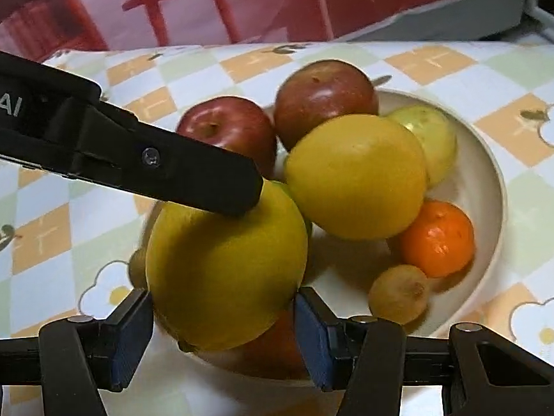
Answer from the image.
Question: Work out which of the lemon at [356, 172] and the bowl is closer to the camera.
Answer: the lemon

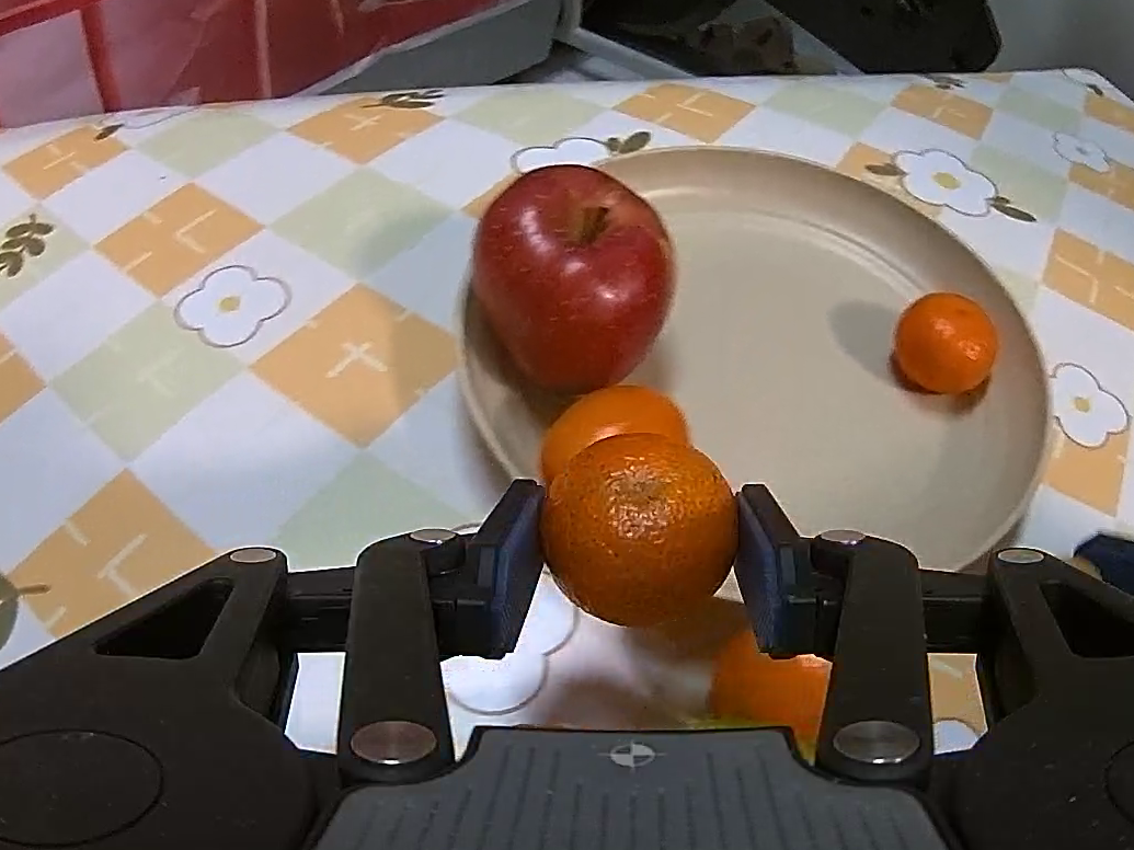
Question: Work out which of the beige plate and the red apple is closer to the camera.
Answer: the red apple

